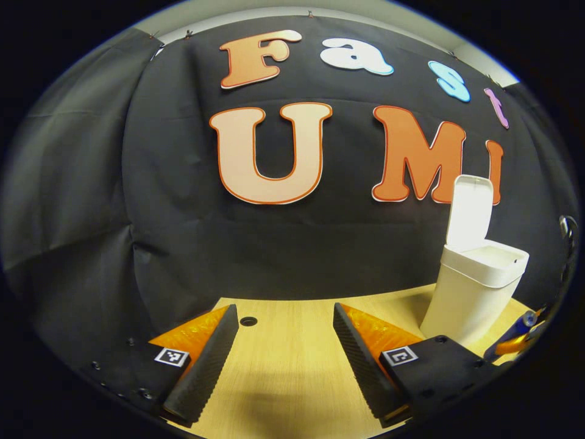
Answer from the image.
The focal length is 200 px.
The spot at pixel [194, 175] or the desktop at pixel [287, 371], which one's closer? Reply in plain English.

The desktop at pixel [287, 371] is closer.

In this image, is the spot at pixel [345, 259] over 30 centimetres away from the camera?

yes

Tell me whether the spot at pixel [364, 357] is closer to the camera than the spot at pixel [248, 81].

yes

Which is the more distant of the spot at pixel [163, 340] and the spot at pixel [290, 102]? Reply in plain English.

The farther one is the spot at pixel [290, 102].

